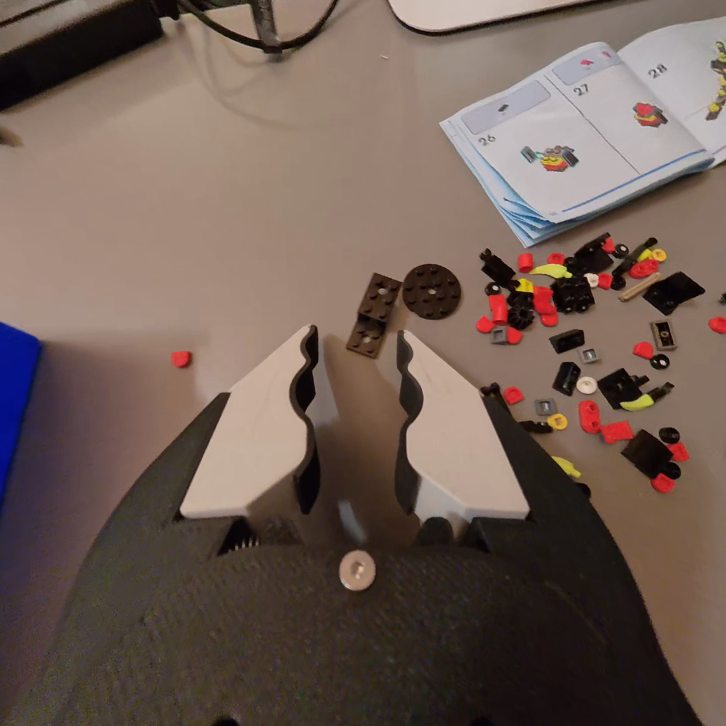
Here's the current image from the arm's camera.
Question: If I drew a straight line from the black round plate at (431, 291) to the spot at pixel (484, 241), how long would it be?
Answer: around 47 millimetres

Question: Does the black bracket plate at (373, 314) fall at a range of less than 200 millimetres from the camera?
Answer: yes

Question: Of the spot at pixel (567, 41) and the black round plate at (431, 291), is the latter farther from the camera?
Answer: no

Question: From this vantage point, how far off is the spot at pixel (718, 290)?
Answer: around 171 millimetres

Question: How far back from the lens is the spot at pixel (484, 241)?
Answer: around 177 millimetres

